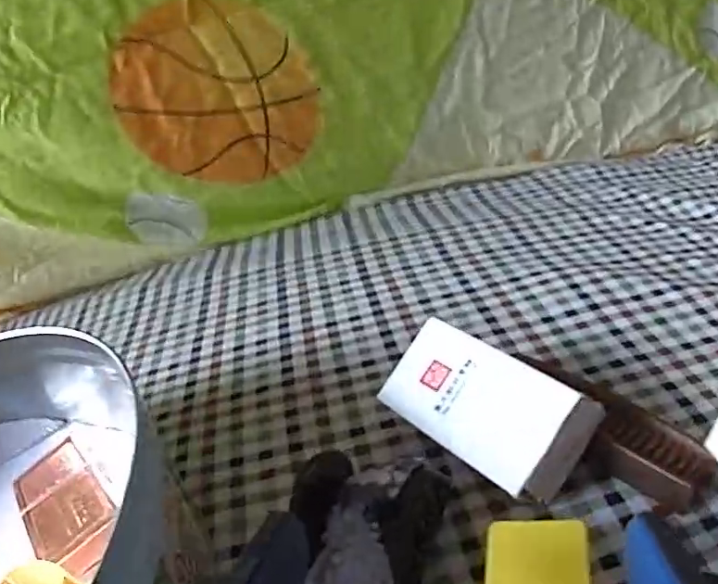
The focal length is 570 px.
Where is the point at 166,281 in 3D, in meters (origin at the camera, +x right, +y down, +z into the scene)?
(-0.151, -0.012, 0.426)

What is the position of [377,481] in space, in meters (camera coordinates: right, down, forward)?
(0.005, 0.058, 0.167)

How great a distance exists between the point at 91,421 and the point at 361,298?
0.172 m

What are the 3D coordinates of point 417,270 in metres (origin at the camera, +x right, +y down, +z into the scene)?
(0.037, -0.014, 0.364)

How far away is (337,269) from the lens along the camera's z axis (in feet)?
1.269

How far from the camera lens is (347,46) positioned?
405 mm

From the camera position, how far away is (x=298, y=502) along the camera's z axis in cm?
15.7

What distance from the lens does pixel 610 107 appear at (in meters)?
0.472

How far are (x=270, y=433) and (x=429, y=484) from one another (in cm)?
9.6

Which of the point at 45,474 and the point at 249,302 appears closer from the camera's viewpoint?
the point at 45,474

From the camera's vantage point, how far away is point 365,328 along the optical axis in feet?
1.022

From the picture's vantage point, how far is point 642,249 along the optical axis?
1.107ft

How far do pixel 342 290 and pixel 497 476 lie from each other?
0.204 meters

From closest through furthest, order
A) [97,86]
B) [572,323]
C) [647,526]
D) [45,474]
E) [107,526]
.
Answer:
[647,526] < [107,526] < [45,474] < [572,323] < [97,86]

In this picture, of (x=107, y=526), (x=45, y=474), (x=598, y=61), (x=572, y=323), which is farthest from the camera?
(x=598, y=61)

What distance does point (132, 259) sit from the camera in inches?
17.97

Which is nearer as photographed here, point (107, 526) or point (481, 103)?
point (107, 526)

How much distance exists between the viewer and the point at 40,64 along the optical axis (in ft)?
1.136

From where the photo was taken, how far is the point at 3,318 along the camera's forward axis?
0.438 metres

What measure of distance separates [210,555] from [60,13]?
0.372 m

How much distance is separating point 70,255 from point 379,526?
0.393m

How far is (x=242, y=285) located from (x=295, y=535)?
300 mm

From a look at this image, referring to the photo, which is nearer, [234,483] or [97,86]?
[234,483]
